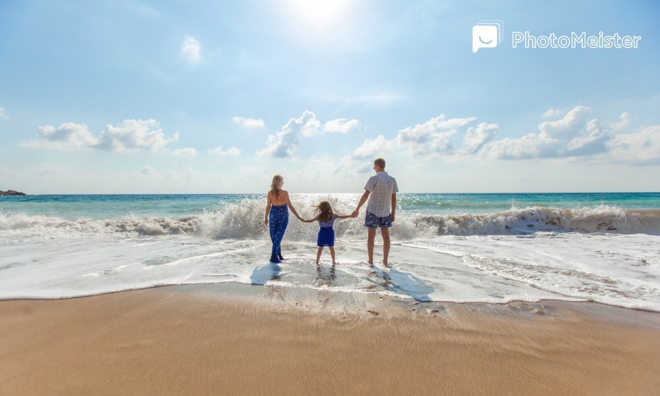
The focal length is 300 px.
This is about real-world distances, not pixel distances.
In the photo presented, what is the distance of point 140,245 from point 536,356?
903 centimetres

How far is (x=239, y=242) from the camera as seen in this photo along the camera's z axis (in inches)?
361

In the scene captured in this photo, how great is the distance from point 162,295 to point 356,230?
8.18m

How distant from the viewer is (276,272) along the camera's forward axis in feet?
17.7

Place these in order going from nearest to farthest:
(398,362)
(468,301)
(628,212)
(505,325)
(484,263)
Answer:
(398,362), (505,325), (468,301), (484,263), (628,212)

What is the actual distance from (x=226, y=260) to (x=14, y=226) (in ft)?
37.4

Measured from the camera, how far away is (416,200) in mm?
31031

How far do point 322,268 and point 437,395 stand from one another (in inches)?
148

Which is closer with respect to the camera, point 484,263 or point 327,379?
point 327,379

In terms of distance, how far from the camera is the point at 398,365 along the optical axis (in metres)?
2.37

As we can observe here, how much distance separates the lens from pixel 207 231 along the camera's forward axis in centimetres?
1146

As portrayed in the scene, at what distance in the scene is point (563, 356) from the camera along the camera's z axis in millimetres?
2566

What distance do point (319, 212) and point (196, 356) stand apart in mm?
4009

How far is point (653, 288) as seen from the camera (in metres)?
4.63

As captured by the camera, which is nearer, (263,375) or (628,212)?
(263,375)

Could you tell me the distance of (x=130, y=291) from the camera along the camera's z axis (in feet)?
13.9

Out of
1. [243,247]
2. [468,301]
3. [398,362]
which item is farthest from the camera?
[243,247]

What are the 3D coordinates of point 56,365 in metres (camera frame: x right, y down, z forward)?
(-2.14, 1.32, 2.36)

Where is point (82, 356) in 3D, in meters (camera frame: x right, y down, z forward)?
(-2.05, 1.31, 2.50)

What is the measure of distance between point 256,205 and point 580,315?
10743 millimetres

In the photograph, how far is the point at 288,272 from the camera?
541 cm

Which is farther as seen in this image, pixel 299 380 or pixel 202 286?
pixel 202 286

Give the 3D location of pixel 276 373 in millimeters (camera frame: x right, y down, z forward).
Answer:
(-403, 1314, 2262)
